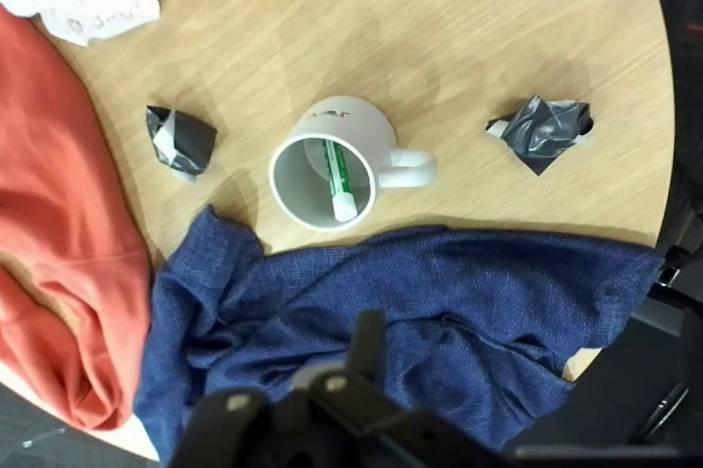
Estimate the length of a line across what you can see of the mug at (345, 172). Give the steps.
True size ≈ 12.5 cm
Edges: (300, 223), (389, 123)
Size in pixels = √((389 − 300)² + (223 − 123)²) = 134 px
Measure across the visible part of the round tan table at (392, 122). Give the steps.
True size ≈ 55.5 cm
Edges: (104, 129), (674, 117)
Size in pixels = √((674 − 104)² + (129 − 117)²) = 570 px
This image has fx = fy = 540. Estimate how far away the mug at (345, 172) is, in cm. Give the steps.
Depth = focal length × true size ÷ size in pixels = 540 × 12.5 ÷ 134 = 50.4 cm
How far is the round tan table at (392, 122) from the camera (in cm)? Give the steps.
Depth = focal length × true size ÷ size in pixels = 540 × 55.5 ÷ 570 = 52.6 cm
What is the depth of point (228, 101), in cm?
52.3
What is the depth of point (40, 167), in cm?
54.4
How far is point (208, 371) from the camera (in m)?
0.640
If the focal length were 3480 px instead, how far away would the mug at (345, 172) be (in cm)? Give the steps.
Depth = focal length × true size ÷ size in pixels = 3480 × 12.5 ÷ 134 = 324.6 cm
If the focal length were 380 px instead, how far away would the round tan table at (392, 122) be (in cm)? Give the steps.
Depth = focal length × true size ÷ size in pixels = 380 × 55.5 ÷ 570 = 37.0 cm
